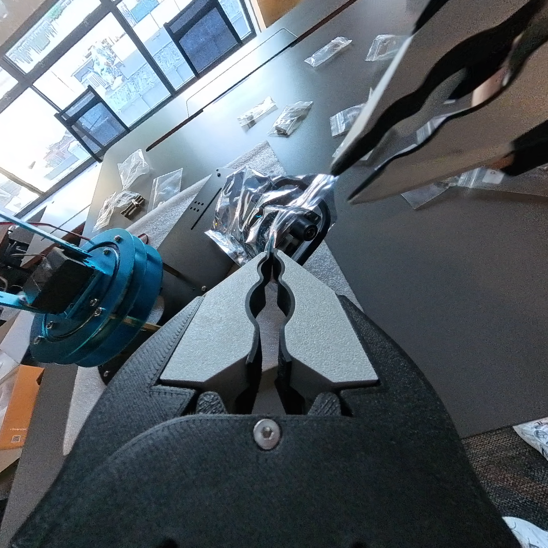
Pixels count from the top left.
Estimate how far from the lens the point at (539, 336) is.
About 0.126 m

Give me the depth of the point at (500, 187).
About 0.167 m

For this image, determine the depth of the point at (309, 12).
About 0.459 m

